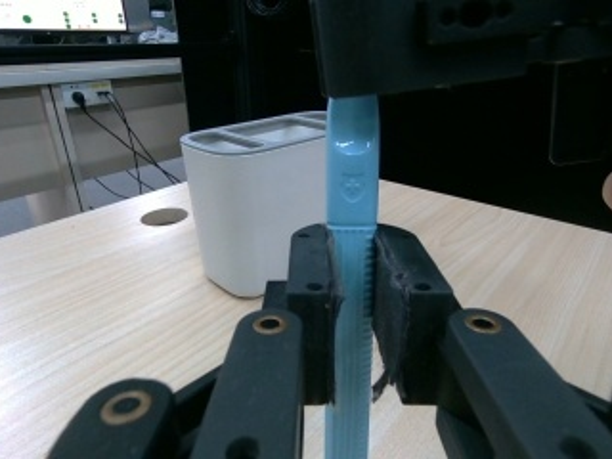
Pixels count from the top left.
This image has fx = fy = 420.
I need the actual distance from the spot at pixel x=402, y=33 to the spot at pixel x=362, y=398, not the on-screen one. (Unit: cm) around 8 centimetres
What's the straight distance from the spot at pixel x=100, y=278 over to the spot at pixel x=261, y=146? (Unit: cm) around 18 centimetres
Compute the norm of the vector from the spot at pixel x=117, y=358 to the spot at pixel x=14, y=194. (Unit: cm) around 140 centimetres
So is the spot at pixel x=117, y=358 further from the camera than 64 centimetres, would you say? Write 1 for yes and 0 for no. 0
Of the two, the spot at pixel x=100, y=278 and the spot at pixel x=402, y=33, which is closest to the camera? the spot at pixel x=402, y=33
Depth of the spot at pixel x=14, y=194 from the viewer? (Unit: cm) around 136 centimetres
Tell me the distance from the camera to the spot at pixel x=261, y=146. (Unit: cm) around 28 centimetres
